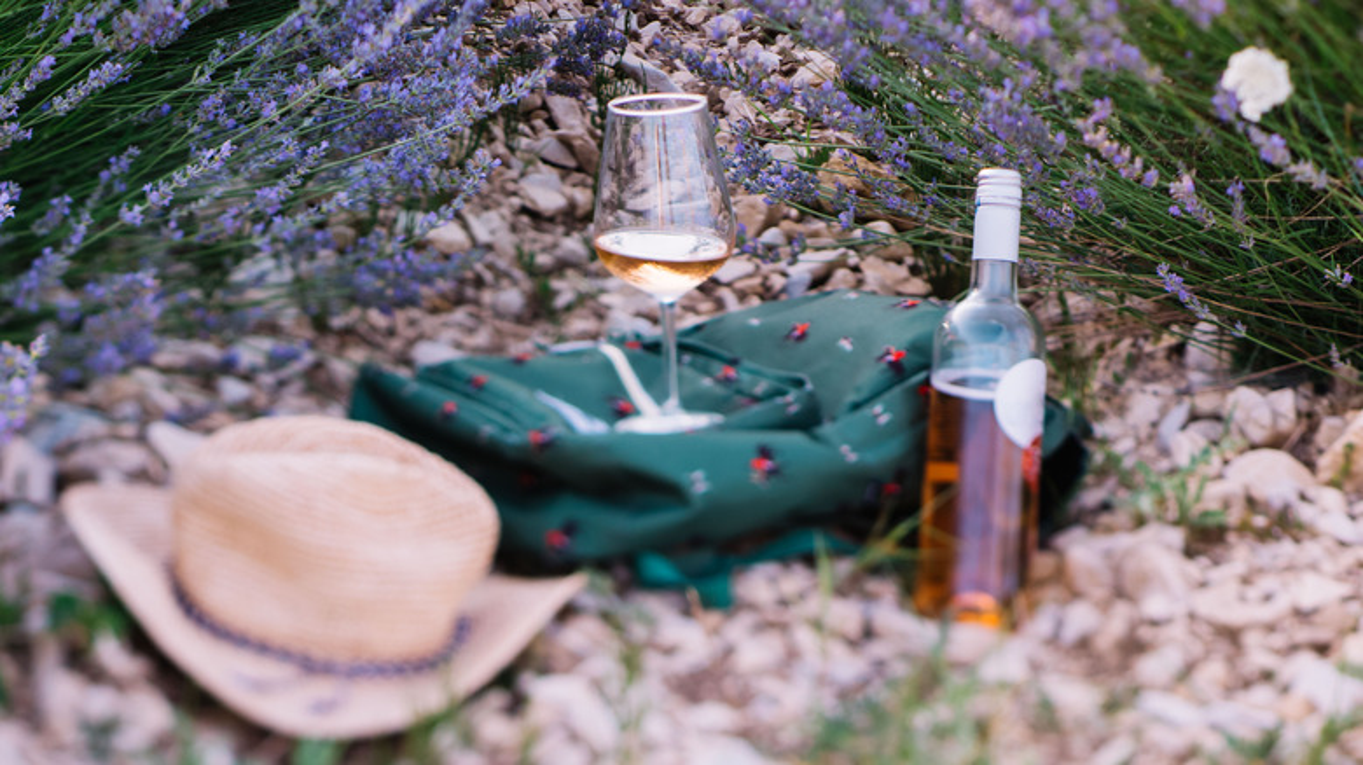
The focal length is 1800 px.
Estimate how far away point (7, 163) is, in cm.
138.8
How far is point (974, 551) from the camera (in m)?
1.175
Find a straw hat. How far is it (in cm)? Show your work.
Position in the image: (317, 573)
Opposite edges: (69, 521), (544, 622)
Apparent size = sqrt((544 - 69)**2 + (622 - 521)**2) = 486 px
Physical size ~ 28.1 cm
Distance from the camera = focal length * physical size / apparent size = 1800 * 28.1 / 486 = 104.1 cm
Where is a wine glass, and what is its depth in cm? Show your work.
Position in the image: (663, 219)
Opposite edges: (656, 93), (670, 432)
Apparent size = sqrt((670 - 656)**2 + (432 - 93)**2) = 339 px
Physical size ~ 24.6 cm
Distance from the camera = focal length * physical size / apparent size = 1800 * 24.6 / 339 = 130.6 cm
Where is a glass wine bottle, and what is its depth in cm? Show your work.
Position in the image: (984, 430)
Opposite edges: (970, 619), (1002, 172)
Apparent size = sqrt((1002 - 970)**2 + (619 - 172)**2) = 448 px
Physical size ~ 29.6 cm
Distance from the camera = focal length * physical size / apparent size = 1800 * 29.6 / 448 = 118.9 cm
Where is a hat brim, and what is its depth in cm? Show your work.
Position in the image: (282, 683)
Opposite edges: (67, 521), (486, 678)
Apparent size = sqrt((486 - 67)**2 + (678 - 521)**2) = 447 px
Physical size ~ 25.9 cm
Distance from the camera = focal length * physical size / apparent size = 1800 * 25.9 / 447 = 104.3 cm
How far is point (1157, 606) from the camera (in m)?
1.187
